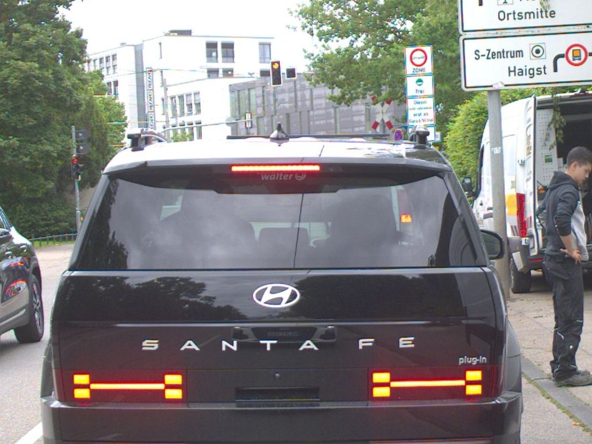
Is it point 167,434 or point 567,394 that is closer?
point 167,434

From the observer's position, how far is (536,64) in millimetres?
23943

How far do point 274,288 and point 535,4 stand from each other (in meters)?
17.7

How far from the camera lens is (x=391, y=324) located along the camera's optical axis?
6.60m

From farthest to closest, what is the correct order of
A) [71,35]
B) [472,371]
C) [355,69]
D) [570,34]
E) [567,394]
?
1. [355,69]
2. [71,35]
3. [570,34]
4. [567,394]
5. [472,371]

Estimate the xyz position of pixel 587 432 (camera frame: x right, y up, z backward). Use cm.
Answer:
(182, -130, -1168)

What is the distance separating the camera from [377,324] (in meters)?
6.64

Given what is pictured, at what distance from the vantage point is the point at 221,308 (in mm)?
6684

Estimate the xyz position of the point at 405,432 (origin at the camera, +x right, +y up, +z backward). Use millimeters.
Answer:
(385, -734, -6615)

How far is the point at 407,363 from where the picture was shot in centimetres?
658

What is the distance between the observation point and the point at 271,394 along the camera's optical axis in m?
6.66

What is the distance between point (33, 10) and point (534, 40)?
126 ft

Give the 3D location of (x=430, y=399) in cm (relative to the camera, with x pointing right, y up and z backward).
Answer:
(48, -63, -672)

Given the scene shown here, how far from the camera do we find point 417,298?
668 cm

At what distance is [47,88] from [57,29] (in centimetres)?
191

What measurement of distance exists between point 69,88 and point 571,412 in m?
49.0

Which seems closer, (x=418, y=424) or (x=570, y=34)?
(x=418, y=424)

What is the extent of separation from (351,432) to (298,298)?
0.51 m

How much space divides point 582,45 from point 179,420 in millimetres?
17787

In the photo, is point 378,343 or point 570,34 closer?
point 378,343

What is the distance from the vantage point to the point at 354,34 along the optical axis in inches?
2505

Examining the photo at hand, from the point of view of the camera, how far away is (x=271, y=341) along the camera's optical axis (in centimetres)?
665

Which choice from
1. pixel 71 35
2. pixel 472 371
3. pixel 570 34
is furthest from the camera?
pixel 71 35
